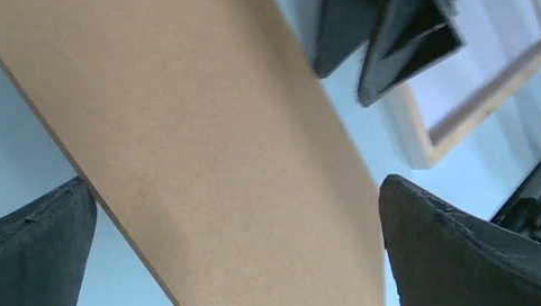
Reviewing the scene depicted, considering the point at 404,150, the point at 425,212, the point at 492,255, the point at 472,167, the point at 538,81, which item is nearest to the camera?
the point at 492,255

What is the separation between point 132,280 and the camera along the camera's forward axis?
1.061 ft

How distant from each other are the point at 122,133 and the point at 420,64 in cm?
25.9

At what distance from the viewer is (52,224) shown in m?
0.109

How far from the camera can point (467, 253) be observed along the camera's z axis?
0.095 meters

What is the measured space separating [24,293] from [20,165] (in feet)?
0.703

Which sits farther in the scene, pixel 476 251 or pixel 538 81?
pixel 538 81

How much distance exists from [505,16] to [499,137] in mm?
156

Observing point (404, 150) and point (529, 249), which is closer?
point (529, 249)

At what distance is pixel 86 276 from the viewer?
30.6cm

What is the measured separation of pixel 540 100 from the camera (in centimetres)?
66.4

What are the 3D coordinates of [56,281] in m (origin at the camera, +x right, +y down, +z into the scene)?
(-0.051, 0.030, 0.113)

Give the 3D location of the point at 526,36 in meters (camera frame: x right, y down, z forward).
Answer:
(0.335, -0.153, 0.642)

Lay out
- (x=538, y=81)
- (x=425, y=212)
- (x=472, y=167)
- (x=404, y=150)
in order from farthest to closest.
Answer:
(x=538, y=81)
(x=472, y=167)
(x=404, y=150)
(x=425, y=212)

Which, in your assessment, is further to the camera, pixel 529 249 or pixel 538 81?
pixel 538 81

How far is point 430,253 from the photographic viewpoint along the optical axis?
0.113 metres

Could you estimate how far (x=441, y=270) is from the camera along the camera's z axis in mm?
107

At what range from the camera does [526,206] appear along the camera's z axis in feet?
2.038

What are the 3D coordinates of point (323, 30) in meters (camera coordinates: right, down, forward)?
(0.044, -0.104, 0.410)

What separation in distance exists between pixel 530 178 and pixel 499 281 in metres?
0.634

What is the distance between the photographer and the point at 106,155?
14.2 centimetres
